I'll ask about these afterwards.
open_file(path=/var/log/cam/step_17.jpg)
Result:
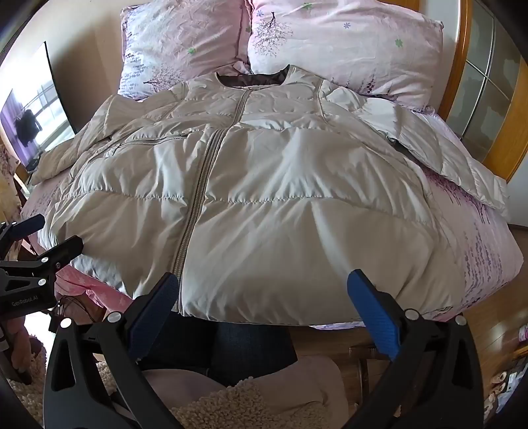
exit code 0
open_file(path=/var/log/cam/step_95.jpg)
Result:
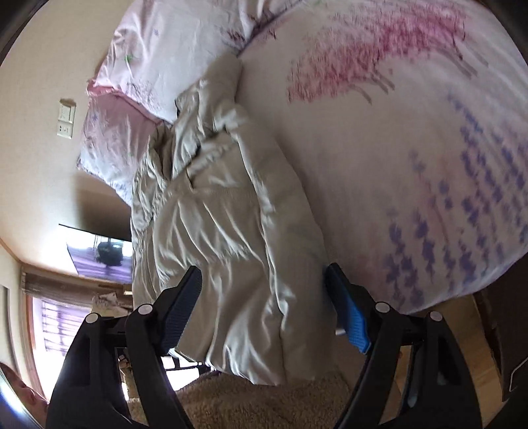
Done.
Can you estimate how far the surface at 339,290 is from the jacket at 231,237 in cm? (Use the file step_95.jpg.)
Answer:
8.4 centimeters
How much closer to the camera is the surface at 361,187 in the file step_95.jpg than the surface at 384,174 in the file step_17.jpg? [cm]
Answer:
6.7 centimeters
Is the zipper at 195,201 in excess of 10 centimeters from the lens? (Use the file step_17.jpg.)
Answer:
yes
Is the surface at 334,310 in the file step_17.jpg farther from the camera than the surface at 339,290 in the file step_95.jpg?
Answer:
yes
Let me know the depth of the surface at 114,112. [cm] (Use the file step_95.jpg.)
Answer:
44.8 centimeters
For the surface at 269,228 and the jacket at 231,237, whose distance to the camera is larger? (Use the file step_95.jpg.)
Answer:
the jacket at 231,237
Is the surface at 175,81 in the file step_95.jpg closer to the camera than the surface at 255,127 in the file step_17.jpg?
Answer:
no
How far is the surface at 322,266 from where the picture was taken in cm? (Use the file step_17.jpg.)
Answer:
12.8 centimeters
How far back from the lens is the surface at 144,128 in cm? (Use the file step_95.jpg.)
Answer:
51.3 centimeters
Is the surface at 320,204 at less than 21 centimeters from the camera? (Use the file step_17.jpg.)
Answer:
yes
